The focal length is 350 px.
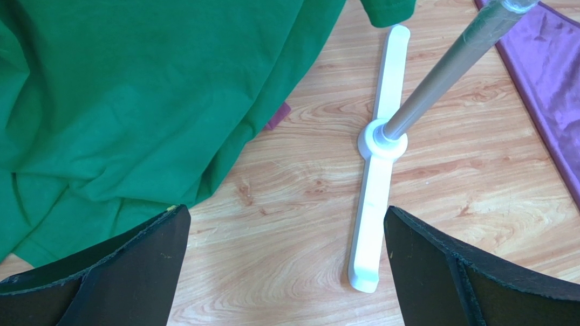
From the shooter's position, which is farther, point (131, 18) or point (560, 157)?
point (560, 157)

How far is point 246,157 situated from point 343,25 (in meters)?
0.258

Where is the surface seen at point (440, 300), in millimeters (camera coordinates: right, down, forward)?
(41, 38, 95)

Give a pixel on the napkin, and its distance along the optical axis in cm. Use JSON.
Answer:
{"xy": [578, 95], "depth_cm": 55.0}

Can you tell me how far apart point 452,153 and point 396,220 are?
1.295 ft

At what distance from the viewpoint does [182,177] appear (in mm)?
347

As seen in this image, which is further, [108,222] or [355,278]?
[355,278]

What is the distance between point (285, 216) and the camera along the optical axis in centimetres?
41.4

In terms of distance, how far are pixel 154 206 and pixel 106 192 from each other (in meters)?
0.049

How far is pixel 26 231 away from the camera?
35.1 centimetres

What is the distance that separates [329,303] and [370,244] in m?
0.081

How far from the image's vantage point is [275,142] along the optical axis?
0.445 meters

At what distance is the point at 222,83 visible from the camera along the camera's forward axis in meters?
0.315

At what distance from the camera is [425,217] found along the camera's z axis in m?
0.441

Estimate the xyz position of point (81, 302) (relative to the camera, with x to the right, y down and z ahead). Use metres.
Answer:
(-0.044, 0.029, 0.071)

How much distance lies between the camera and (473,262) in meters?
0.087

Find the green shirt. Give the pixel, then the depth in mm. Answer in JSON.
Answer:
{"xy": [124, 78], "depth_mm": 306}

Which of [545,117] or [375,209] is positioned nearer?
[375,209]

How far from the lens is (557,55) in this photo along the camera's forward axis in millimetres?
573
